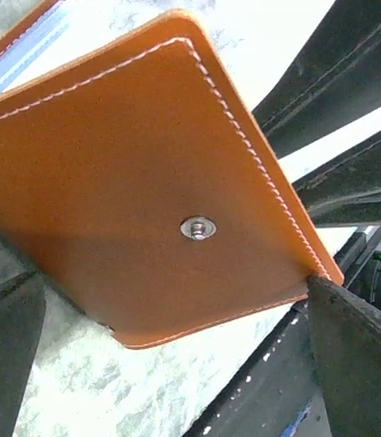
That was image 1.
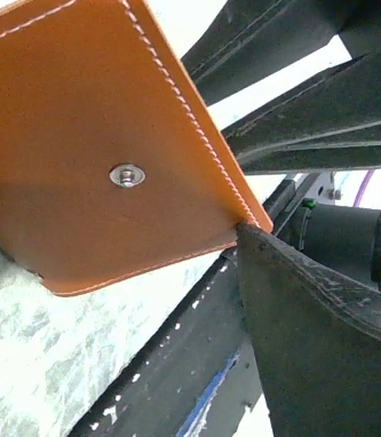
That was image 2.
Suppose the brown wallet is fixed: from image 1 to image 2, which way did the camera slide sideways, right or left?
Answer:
right
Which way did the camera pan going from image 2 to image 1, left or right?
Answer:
left
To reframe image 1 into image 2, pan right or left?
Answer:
right
